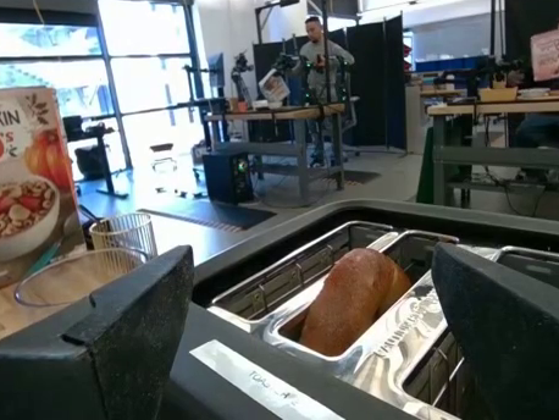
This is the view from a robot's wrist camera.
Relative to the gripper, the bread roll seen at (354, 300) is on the right.
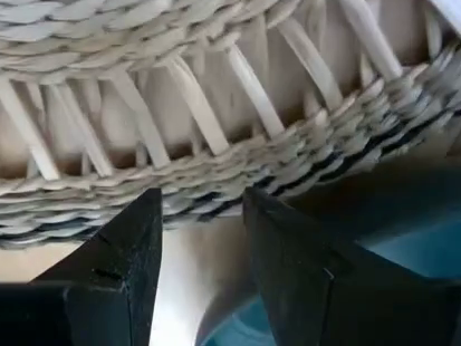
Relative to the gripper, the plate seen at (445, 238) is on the right.
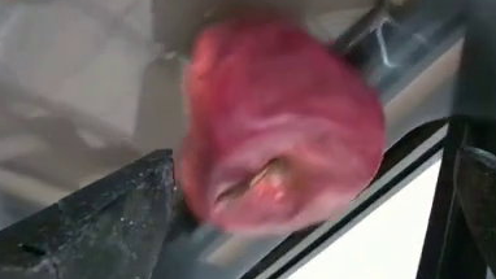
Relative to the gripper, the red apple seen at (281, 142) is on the left.
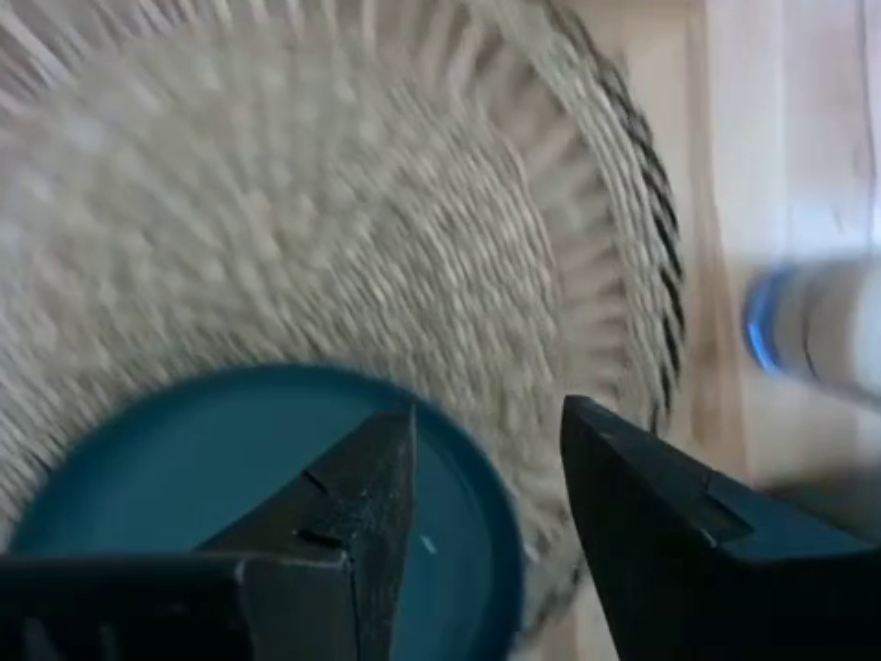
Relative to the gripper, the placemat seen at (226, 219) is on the left.
